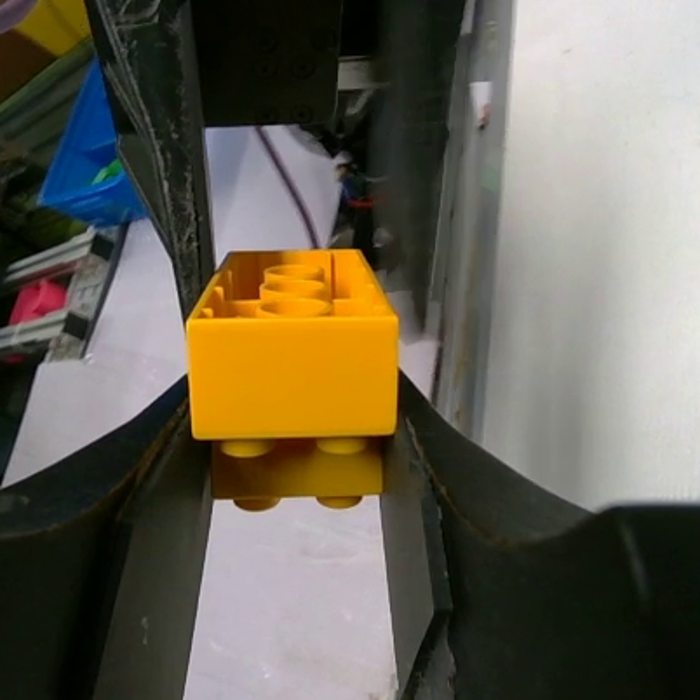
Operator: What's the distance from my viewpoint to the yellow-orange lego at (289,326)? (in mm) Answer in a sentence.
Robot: The distance between the lens and the yellow-orange lego at (289,326) is 101 millimetres.
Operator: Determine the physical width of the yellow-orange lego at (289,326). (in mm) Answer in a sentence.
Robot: Edge to edge, the yellow-orange lego at (289,326) spans 32 millimetres.
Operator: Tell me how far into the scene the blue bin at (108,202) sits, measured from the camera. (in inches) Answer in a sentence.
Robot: In camera coordinates, the blue bin at (108,202) has a depth of 32.2 inches.
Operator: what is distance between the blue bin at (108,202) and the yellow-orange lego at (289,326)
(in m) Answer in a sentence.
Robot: As the crow flies, the blue bin at (108,202) to the yellow-orange lego at (289,326) is 0.773 metres.
